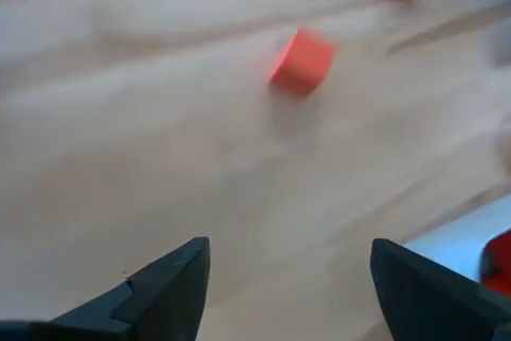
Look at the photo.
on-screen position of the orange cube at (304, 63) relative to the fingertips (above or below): above
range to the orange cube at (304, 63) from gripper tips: 6.0 in
